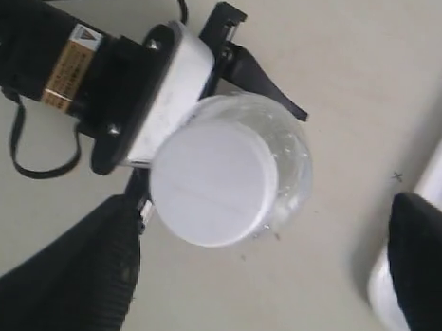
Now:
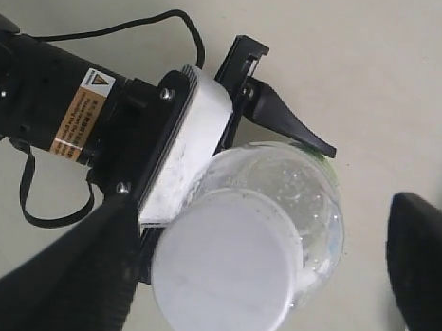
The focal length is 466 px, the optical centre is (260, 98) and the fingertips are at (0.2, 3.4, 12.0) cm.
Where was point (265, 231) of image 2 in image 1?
[245, 147]
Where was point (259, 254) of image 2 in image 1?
[240, 166]
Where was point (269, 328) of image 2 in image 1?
[248, 226]
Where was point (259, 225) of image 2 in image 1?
[240, 141]
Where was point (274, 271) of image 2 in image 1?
[253, 181]
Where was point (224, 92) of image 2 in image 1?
[206, 47]
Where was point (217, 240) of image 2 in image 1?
[205, 152]
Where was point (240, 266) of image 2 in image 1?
[224, 175]
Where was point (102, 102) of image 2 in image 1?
[91, 56]
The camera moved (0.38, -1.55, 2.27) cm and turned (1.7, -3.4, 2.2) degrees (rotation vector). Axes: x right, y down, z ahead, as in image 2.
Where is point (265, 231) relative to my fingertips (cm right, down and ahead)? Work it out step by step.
In image 1: (245, 147)
Lens distortion: small
Corrected for the turn = (245, 147) rotated by (-1.7, 3.4, -2.2) degrees = (275, 161)
Shift in y = 161 - 231 = -70 px
Pixels from centre = 161 - 98 = 63 px
Depth = (focal length * move down - pixels from centre * move ahead) / shift = (466 * (-1.55) - 63 * 2.27) / (-70) = (-722.3 - 143.01) / (-70) = -865.31 / (-70) = 12.4 cm
Right of the camera = (x - centre x) * depth / focal length = (265 - 260) * 12.4 / 466 = 0.1 cm
Down from the camera = (y - centre y) * depth / focal length = (231 - 98) * 12.4 / 466 = 3.5 cm
Offset = (right, down, depth) - fingertips = (0.1, 3.5, 12.4) - (0.2, 3.4, 12.0) = (-0.1, 0.1, 0.4) cm
Is that point where the fingertips would close? yes
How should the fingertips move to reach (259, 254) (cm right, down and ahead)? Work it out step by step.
In image 1: (240, 166)
Lens distortion: small
Corrected for the turn = (240, 166) rotated by (-1.7, 3.4, -2.2) degrees = (271, 180)
Shift in y = 180 - 254 = -74 px
Pixels from centre = 180 - 98 = 82 px
Depth = (focal length * move down - pixels from centre * move ahead) / shift = (466 * (-1.55) - 82 * 2.27) / (-74) = (-722.3 - 186.14) / (-74) = -908.44 / (-74) = 12.3 cm
Right of the camera = (x - centre x) * depth / focal length = (259 - 260) * 12.3 / 466 = 0.0 cm
Down from the camera = (y - centre y) * depth / focal length = (254 - 98) * 12.3 / 466 = 4.1 cm
Offset = (right, down, depth) - fingertips = (0.0, 4.1, 12.3) - (0.2, 3.4, 12.0) = (-0.2, 0.7, 0.3) cm
Is that point where the fingertips would close? yes
